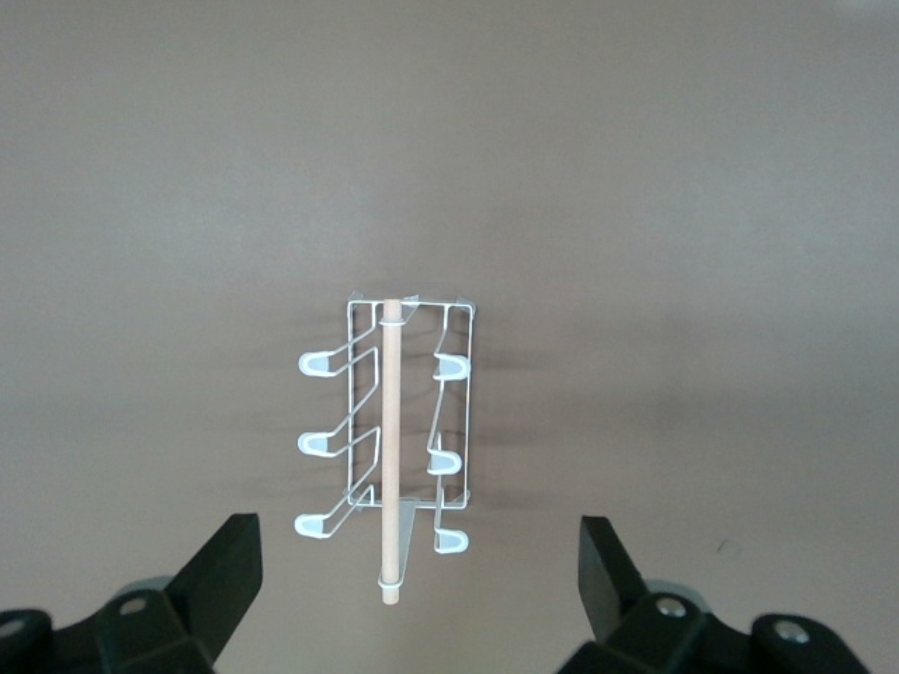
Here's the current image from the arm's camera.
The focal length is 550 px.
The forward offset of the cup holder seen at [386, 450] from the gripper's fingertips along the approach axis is 25.6 cm.
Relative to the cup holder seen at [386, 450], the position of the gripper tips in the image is lower.
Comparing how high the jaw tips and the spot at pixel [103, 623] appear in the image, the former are higher.
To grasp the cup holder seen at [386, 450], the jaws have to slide left.
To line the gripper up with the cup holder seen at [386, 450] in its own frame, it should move 4.2 cm left and 4.3 cm down.
